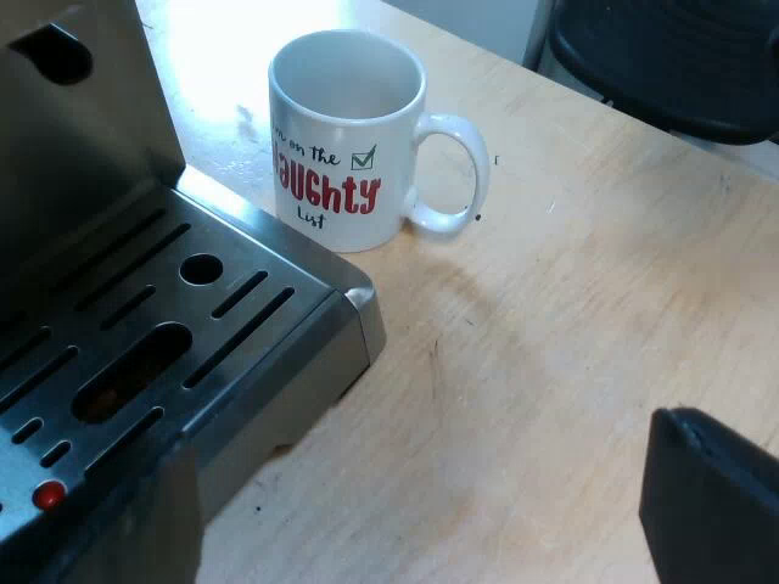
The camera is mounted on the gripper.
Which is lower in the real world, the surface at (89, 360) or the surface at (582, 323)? the surface at (582, 323)
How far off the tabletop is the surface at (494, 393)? roughly 0.0 centimeters
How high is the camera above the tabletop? roughly 31.6 centimeters
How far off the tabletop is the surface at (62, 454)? roughly 5.6 centimeters
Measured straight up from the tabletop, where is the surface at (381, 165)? roughly 6.8 centimeters
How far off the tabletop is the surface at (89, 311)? roughly 5.7 centimeters
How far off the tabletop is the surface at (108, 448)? roughly 5.7 centimeters
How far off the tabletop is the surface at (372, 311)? roughly 4.5 centimeters
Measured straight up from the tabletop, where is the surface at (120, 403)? roughly 5.1 centimeters
